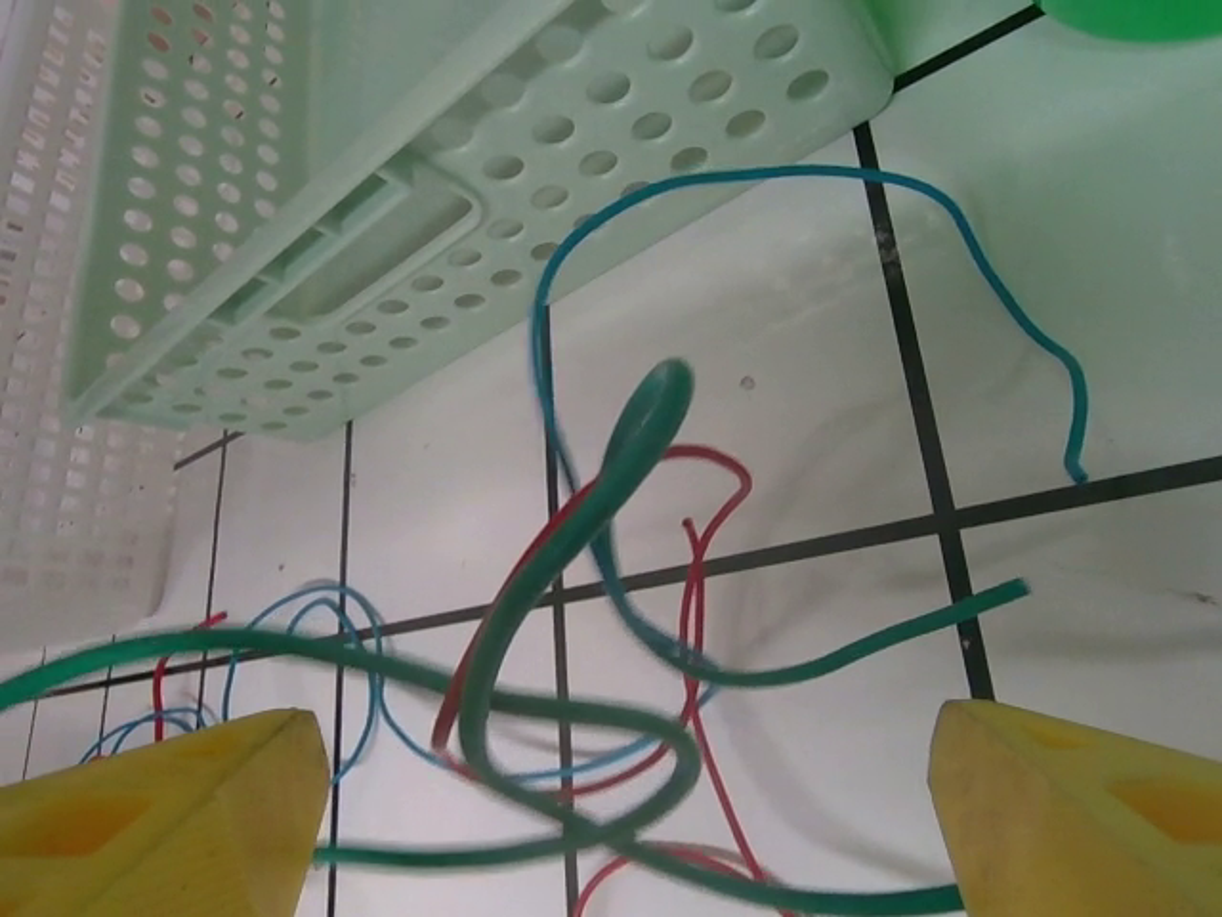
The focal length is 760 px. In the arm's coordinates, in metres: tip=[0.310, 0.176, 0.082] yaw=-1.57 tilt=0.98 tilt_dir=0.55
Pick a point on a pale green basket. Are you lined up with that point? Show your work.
Pale green basket: at (340, 190)
Going straight down, the gripper lands at: (855, 732)
Error right in the picture ~ -0.057 m
Error up in the picture ~ 0.103 m
Picture right, in the arm's axes = (cos(yaw), sin(yaw)) = (cos(-1.57), sin(-1.57)) = (0.001, -1.000)
Picture up, in the arm's axes = (-sin(yaw), cos(yaw)) = (1.000, 0.001)
Move = error right * picture right + error up * picture up = -0.057 * (0.001, -1.000) + 0.103 * (1.000, 0.001) = (0.103, 0.057) m
Goal = tip + move = (0.310, 0.176) + (0.103, 0.057) = (0.413, 0.233) m
Length of the move = sqrt(0.103**2 + 0.057**2) = 0.118 m
Lined up (within 0.02 m)? 0.118 >= 0.02, so no
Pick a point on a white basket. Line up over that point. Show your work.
White basket: at (86, 491)
Going straight down, the gripper lands at: (855, 732)
Error right in the picture ~ -0.304 m
Error up in the picture ~ 0.097 m
Picture right, in the arm's axes = (cos(yaw), sin(yaw)) = (cos(-1.57), sin(-1.57)) = (0.001, -1.000)
Picture up, in the arm's axes = (-sin(yaw), cos(yaw)) = (1.000, 0.001)
Move = error right * picture right + error up * picture up = -0.304 * (0.001, -1.000) + 0.097 * (1.000, 0.001) = (0.097, 0.304) m
Goal = tip + move = (0.310, 0.176) + (0.097, 0.304) = (0.407, 0.480) m
Length of the move = sqrt(0.097**2 + 0.304**2) = 0.319 m
Already lined up (within 0.02 m)? 0.319 >= 0.02, so no
